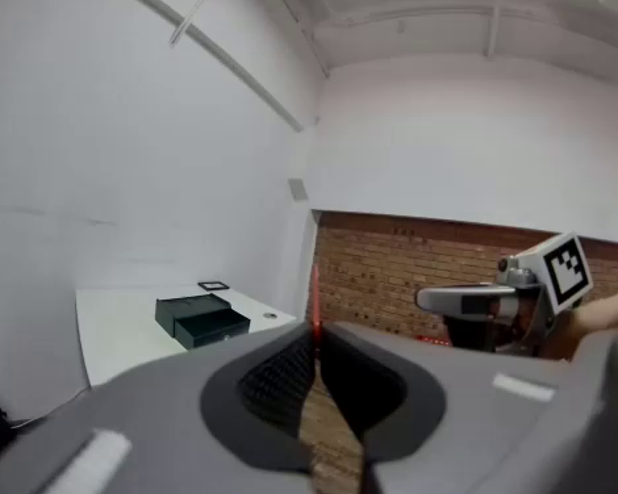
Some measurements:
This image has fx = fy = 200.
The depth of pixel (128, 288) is 0.714 m.
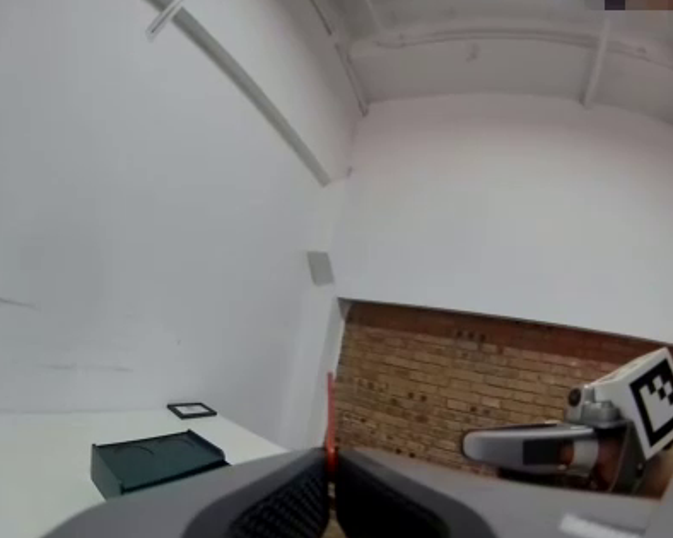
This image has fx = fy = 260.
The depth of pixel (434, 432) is 1.171 m.
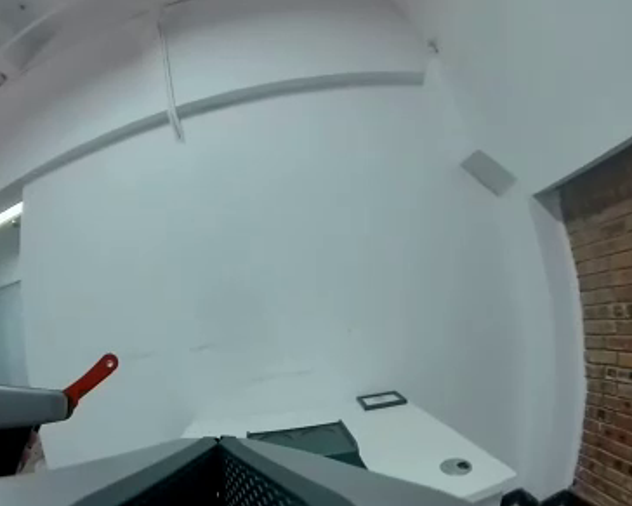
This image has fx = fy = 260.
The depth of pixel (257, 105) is 1.152 m.
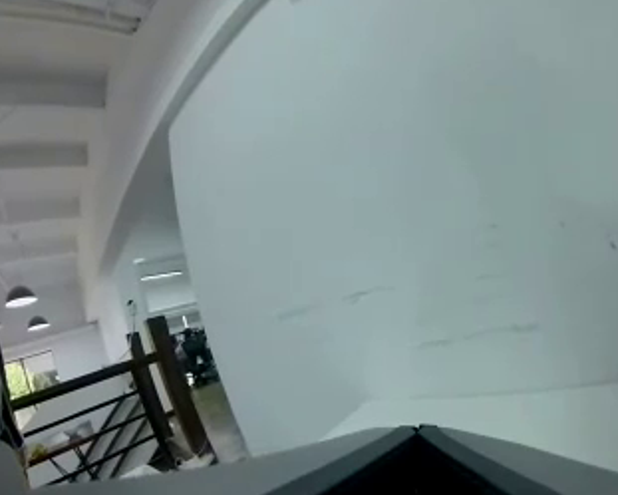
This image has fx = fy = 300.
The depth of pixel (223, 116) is 1.143 m.
